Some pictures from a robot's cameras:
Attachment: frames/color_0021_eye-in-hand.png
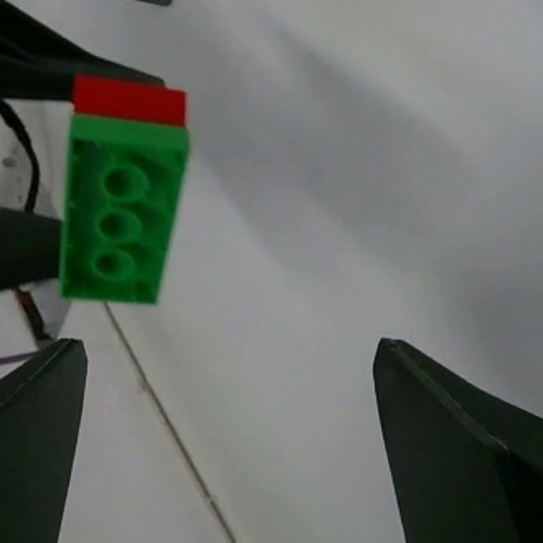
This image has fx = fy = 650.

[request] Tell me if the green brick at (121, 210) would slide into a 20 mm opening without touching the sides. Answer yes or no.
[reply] no
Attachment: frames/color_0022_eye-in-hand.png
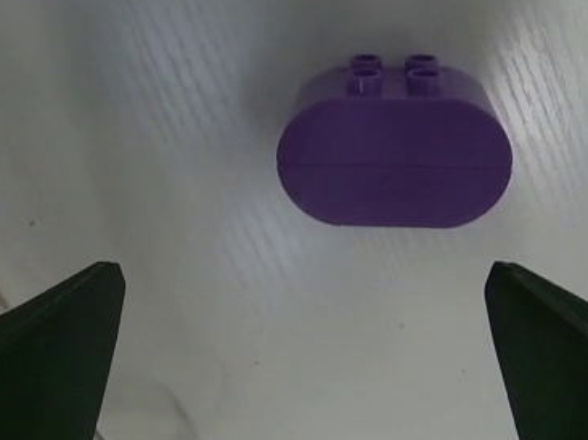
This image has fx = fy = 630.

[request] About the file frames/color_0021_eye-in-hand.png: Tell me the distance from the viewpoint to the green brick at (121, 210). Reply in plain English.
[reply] It's about 187 mm away.
